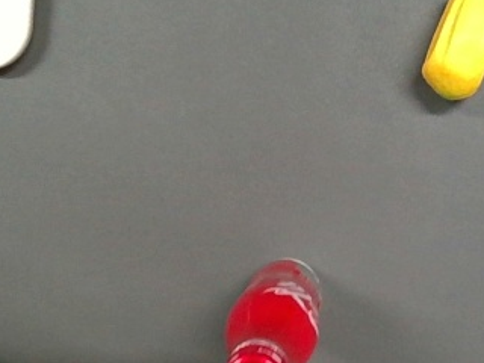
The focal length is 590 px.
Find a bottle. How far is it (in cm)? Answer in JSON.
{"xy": [273, 324], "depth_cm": 29.1}
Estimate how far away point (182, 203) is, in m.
0.425
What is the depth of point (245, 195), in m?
0.423
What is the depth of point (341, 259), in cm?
42.7
